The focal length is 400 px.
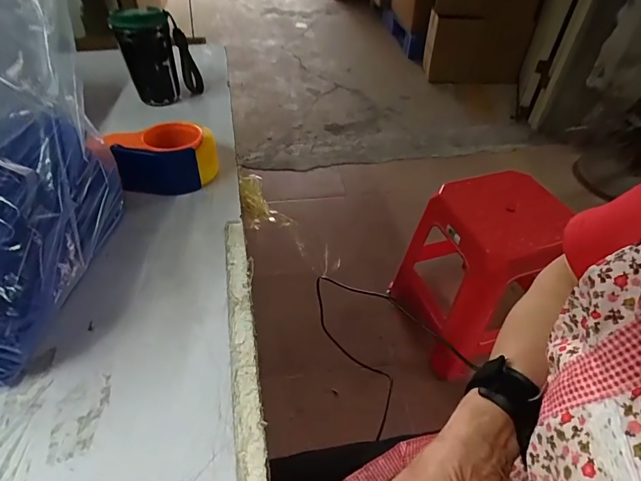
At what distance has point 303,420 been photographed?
3.657ft

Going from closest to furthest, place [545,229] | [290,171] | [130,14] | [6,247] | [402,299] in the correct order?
[6,247] → [130,14] → [545,229] → [402,299] → [290,171]

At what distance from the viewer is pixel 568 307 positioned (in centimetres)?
24.1

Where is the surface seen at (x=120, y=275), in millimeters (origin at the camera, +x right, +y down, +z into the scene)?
(-218, 38, 437)

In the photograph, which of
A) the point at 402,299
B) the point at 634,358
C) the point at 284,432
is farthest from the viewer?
the point at 402,299

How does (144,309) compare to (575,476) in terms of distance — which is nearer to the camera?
(575,476)

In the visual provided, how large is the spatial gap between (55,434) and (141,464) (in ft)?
0.26

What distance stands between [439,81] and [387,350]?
80.51 inches

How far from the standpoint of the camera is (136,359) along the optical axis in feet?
1.23

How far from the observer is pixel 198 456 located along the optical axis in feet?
1.03

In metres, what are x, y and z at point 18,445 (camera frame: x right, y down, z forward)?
(-0.240, 0.163, 0.318)

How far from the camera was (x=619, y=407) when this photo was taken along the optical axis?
7.73 inches

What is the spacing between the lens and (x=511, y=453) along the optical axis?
0.963ft

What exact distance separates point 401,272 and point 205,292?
0.97m

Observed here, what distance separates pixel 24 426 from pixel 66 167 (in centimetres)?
23.1

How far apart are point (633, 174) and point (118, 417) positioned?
2.12 meters

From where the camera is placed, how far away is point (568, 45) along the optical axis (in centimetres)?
183.9

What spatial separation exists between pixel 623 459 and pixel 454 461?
0.11 metres

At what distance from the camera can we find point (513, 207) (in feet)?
3.36

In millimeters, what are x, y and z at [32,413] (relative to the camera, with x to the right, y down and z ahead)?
(-241, 145, 335)

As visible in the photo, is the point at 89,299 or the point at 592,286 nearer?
the point at 592,286

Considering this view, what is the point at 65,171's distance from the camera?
388 millimetres

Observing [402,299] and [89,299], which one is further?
[402,299]
